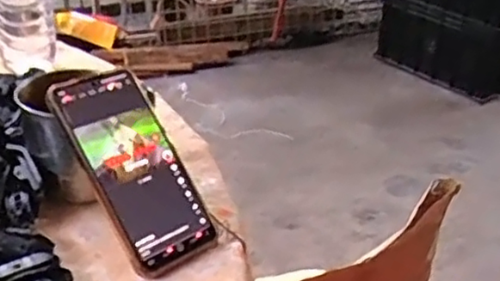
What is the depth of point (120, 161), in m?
0.518
